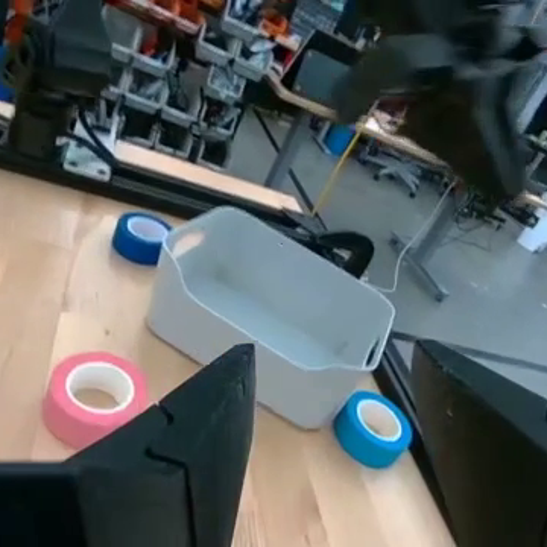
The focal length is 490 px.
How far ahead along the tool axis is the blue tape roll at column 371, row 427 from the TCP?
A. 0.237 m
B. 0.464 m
A
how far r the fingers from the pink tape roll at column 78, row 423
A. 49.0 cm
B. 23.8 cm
B
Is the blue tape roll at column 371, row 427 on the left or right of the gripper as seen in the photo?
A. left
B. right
B
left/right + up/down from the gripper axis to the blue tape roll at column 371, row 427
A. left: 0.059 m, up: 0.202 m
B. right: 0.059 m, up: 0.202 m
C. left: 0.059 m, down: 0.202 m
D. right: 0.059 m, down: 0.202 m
D
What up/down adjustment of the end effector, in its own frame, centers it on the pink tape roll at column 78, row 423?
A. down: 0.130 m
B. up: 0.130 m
A
